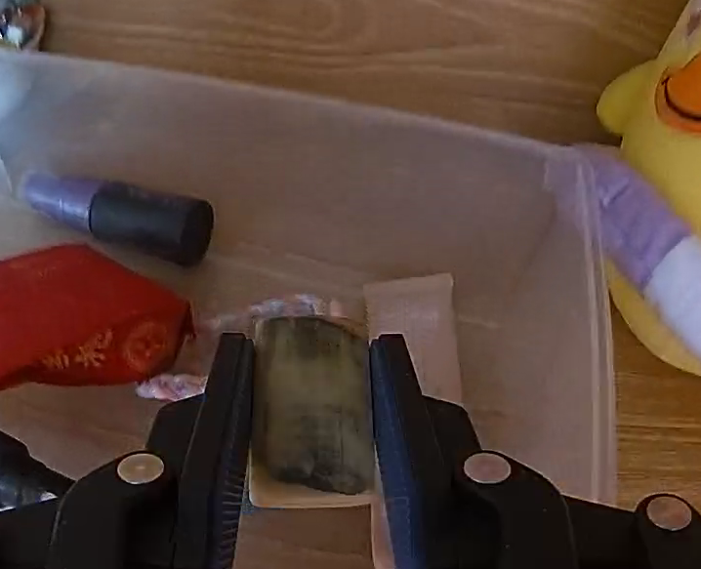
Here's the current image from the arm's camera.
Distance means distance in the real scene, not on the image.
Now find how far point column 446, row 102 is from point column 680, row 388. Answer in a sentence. I'd say 177 mm.
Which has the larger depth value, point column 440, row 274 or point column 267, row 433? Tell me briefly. Point column 440, row 274, by depth.
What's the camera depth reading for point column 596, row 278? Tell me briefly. Close to 146 mm.
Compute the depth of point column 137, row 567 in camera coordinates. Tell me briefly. 64 mm.
